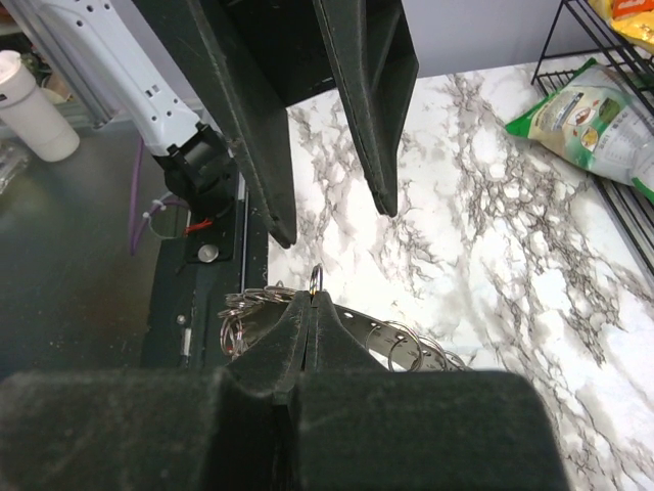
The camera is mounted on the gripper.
camera depth of the surface at (182, 307): 0.54 m
nearer the camera, the surface at (285, 319) or the surface at (106, 221): the surface at (285, 319)
est. distance the surface at (182, 307) to the surface at (106, 221): 0.23 m
